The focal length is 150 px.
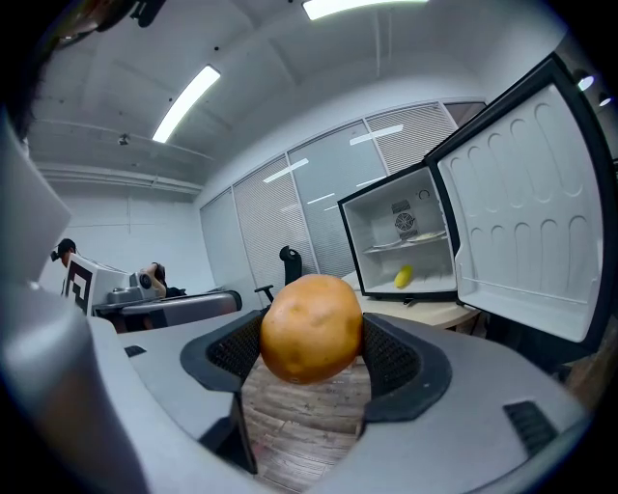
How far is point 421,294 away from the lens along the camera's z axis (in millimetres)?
436

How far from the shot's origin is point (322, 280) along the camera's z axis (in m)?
0.096

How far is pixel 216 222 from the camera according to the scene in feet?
7.865

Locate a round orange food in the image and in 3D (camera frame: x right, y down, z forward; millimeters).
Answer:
(312, 328), at (1, 46, 72)

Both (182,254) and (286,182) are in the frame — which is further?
(182,254)

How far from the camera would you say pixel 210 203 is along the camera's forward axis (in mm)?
2459

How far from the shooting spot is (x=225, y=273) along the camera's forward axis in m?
2.392

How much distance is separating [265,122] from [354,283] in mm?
2641

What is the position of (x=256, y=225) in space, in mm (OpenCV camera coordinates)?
(-780, -272, 2042)

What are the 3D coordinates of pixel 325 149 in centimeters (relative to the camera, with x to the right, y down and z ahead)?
(19.8, -118.3, 162.6)

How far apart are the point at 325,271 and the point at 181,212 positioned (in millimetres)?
3033

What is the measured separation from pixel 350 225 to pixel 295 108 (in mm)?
2239

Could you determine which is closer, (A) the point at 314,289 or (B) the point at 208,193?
(A) the point at 314,289

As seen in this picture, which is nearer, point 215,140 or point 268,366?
point 268,366

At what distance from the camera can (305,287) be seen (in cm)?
9.1

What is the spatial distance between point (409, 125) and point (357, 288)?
190.6cm

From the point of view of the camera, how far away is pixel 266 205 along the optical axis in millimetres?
1963

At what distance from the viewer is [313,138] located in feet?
5.410
